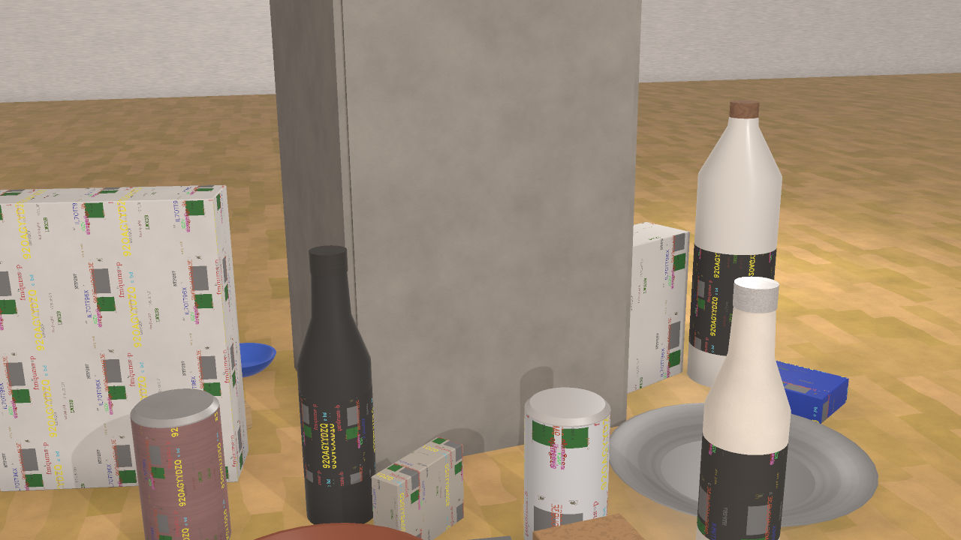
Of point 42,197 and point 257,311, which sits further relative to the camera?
point 257,311

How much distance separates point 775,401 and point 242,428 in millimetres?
492

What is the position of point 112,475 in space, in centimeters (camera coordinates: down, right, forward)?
(18.4, -33.0, 85.8)

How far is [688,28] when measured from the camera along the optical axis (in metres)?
4.507

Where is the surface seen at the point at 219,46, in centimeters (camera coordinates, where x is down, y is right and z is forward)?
(-94.8, -110.7, 406.8)

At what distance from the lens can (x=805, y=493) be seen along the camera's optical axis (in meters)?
0.832

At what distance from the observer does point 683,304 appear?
42.56 inches

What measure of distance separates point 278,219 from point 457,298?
1.079 metres

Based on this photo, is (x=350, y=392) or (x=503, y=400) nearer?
(x=350, y=392)

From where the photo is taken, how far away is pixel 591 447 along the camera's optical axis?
714 mm

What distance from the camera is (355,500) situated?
0.788 m

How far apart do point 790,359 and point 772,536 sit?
48.8 centimetres

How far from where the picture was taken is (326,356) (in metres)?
0.753

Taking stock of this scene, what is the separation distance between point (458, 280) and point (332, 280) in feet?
0.492

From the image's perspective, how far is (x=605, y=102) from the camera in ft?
2.863

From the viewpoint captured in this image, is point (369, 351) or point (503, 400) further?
point (503, 400)

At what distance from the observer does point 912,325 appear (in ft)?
4.111
